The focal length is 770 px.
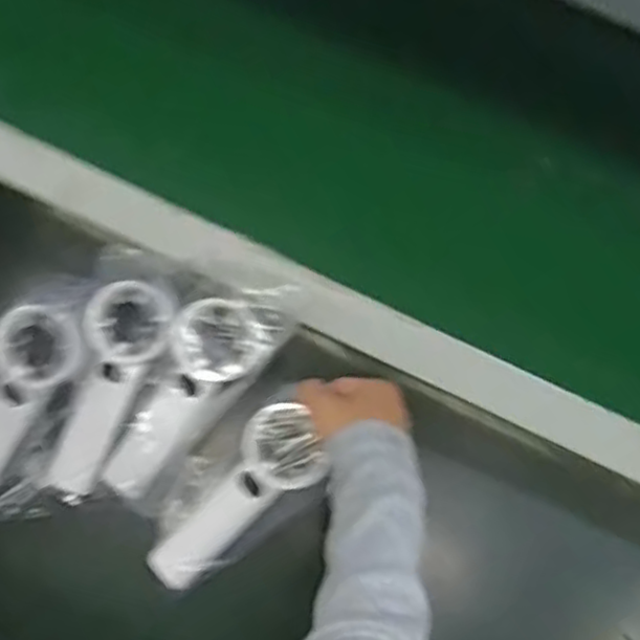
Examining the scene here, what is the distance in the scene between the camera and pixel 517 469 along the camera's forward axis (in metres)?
0.584

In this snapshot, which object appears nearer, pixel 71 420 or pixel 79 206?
pixel 71 420

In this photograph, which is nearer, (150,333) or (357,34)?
(150,333)

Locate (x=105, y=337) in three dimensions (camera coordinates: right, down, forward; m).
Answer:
(-0.152, 0.013, 0.544)

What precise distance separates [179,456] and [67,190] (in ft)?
0.770

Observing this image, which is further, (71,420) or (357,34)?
(357,34)

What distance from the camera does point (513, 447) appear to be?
573 millimetres

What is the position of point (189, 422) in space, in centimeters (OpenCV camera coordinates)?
(-9.4, 7.4, 54.9)

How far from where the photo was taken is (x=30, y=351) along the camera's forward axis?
0.539 metres

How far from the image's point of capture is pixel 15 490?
0.552 meters

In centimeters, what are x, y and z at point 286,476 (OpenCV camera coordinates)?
(-2.3, 10.6, 51.9)

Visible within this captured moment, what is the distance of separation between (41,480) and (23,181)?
237mm

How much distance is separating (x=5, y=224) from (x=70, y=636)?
0.341 m

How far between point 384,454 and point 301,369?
13.9 cm

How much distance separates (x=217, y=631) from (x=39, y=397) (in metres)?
0.249

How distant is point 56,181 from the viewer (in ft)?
2.036

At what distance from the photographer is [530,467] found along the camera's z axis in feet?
1.900

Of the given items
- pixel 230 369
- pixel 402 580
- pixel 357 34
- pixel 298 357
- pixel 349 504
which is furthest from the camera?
pixel 357 34

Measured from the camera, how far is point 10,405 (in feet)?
1.797

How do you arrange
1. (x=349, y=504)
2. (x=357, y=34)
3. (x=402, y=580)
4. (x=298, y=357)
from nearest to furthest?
(x=402, y=580) → (x=349, y=504) → (x=298, y=357) → (x=357, y=34)

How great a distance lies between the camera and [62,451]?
0.549 m

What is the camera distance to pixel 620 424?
0.581 metres

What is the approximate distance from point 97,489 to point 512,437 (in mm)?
306
